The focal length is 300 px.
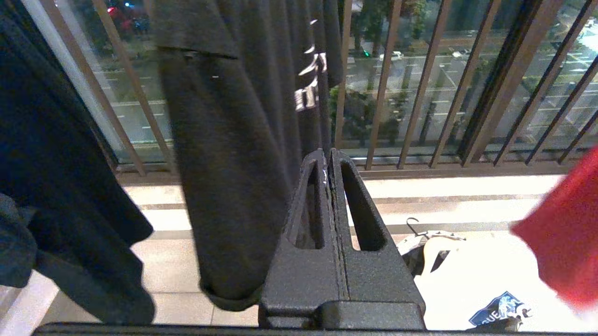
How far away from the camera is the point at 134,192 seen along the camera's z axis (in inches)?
50.96
